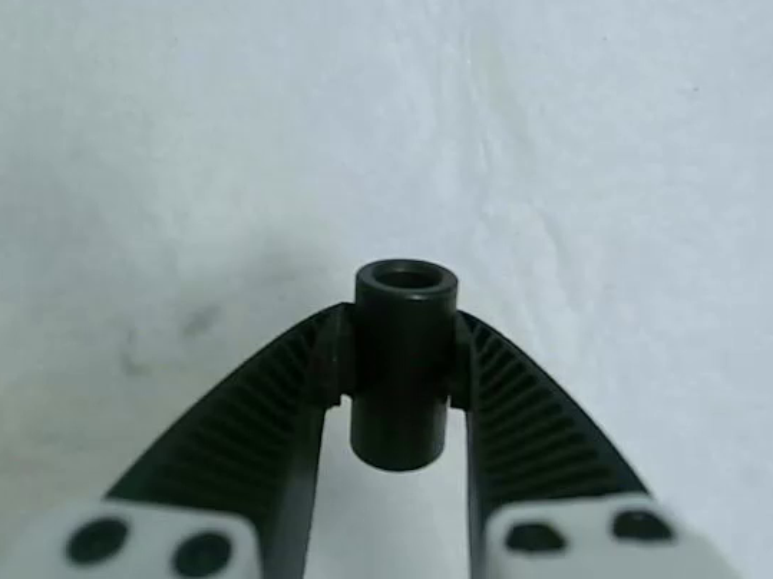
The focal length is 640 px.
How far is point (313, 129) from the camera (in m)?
0.19
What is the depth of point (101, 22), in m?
0.20
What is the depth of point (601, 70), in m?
0.18
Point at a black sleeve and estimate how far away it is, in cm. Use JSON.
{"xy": [406, 323], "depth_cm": 12.3}
